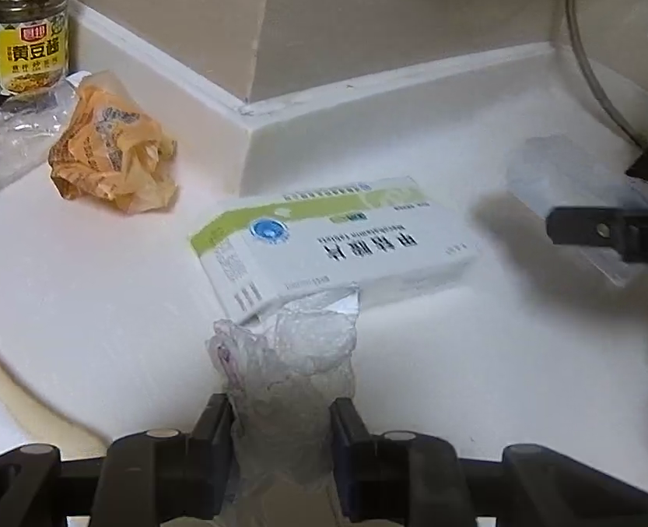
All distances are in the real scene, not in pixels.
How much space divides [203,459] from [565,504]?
64mm

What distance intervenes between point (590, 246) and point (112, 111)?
23.7cm

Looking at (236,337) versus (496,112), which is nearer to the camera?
(236,337)

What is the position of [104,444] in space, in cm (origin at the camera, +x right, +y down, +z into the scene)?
(-8.1, 6.8, 19.8)

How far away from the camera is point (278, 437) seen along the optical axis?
0.450 ft

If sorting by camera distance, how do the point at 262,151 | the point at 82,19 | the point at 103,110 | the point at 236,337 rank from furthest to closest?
the point at 82,19 → the point at 262,151 → the point at 103,110 → the point at 236,337

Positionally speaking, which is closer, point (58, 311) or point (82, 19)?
point (58, 311)

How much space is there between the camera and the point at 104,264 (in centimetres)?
26.8

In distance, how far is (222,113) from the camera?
293mm

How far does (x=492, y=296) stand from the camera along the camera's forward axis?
12.37 inches

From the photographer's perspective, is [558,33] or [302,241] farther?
[558,33]

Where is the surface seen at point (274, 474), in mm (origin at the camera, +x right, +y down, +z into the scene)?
(-12, 52, 135)

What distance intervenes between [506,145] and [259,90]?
0.831ft

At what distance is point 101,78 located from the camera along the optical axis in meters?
0.29

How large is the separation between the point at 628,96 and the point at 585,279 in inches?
12.88

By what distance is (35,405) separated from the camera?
20.0 cm

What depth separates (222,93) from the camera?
0.985 ft

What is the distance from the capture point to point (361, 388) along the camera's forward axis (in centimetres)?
24.8

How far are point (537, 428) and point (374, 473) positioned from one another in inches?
7.06

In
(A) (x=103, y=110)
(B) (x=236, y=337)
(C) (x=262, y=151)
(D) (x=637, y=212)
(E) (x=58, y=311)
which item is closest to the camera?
(B) (x=236, y=337)

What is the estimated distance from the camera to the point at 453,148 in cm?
43.5

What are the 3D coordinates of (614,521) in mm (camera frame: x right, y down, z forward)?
(41, 35, 67)

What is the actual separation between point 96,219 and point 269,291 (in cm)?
11.2
